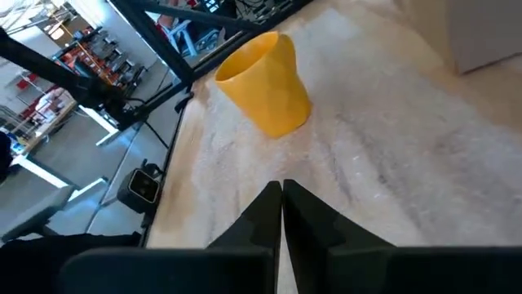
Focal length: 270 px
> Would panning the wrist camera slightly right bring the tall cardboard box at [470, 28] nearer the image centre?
yes
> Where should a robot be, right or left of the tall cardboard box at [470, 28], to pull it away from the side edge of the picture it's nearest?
left
